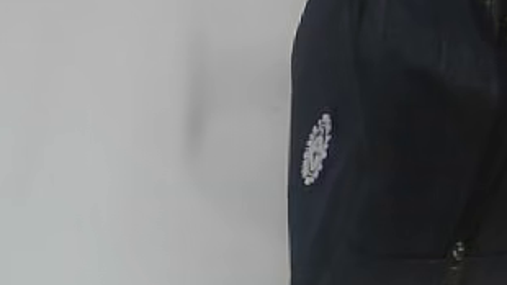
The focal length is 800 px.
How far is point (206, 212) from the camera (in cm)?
46.9
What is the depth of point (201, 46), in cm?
55.9
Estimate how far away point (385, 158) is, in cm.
31.7
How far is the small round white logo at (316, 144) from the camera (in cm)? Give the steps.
Actual size ≈ 3.6 cm
Edge pixels: (310, 183), (322, 114)
Apparent size = √((322 - 310)² + (183 - 114)²) = 70 px
Distance from the camera = focal length × actual size / apparent size = 800 × 3.6 / 70 = 41.1 cm
